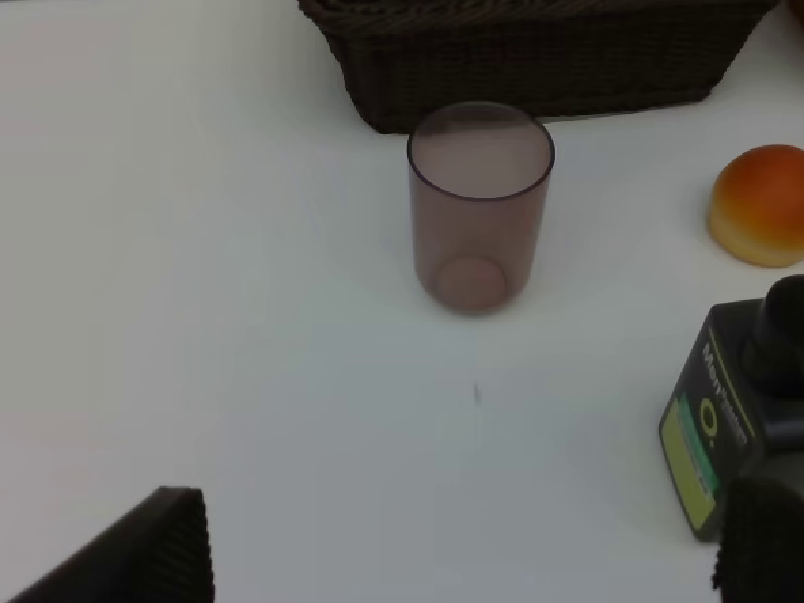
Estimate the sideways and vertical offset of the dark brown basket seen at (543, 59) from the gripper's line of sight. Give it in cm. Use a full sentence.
The end effector points straight at the dark brown basket seen at (543, 59) after shifting 5.8 cm to the right and 2.0 cm up.
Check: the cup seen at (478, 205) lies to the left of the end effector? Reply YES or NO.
NO.
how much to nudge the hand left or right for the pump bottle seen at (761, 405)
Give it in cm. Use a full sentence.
The off-center distance of the pump bottle seen at (761, 405) from the gripper centerline is 10.6 cm to the right.
